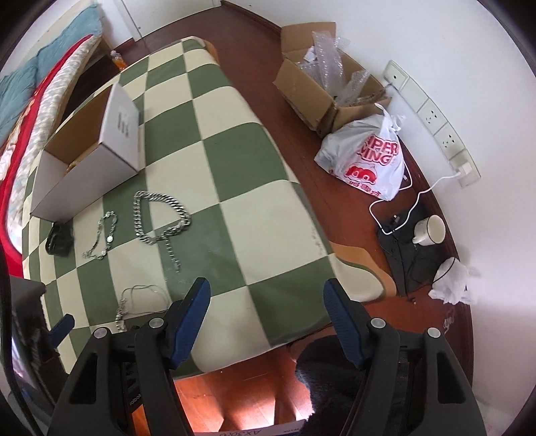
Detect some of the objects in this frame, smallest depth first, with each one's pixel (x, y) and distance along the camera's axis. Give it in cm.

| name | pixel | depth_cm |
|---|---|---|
| thin silver necklace | [122, 311] | 17.0 |
| white plastic bag | [366, 154] | 46.7 |
| white mug | [431, 230] | 47.8 |
| brown cardboard box | [313, 104] | 54.5 |
| black plastic object | [412, 266] | 54.9 |
| clear bubble wrap | [348, 96] | 55.0 |

